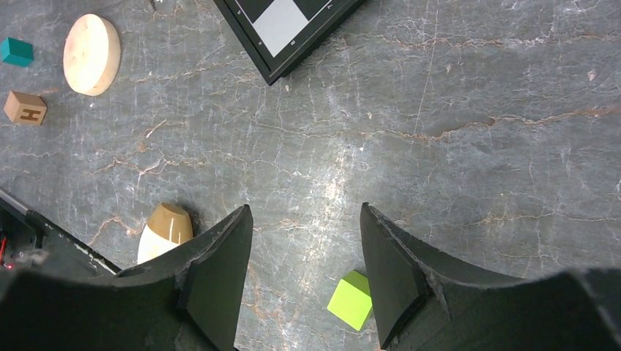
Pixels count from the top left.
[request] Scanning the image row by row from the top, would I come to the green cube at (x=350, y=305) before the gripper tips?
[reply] no
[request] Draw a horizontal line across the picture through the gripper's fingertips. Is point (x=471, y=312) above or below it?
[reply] below
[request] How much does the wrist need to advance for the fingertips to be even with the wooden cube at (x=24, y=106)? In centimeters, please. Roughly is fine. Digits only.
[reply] 24
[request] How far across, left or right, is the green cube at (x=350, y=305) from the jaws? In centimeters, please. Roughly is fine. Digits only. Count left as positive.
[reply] -3
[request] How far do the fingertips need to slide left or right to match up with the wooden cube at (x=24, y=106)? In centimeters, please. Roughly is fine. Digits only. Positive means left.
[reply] 36
